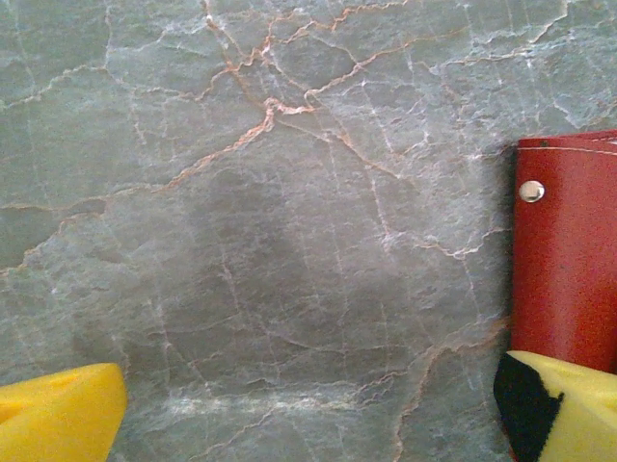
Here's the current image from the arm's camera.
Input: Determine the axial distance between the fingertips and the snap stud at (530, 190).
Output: 4.0 cm
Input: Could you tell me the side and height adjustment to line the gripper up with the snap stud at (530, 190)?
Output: 6.7 cm right / 3.4 cm up
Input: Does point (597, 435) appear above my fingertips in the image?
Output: no
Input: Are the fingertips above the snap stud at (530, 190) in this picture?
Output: no
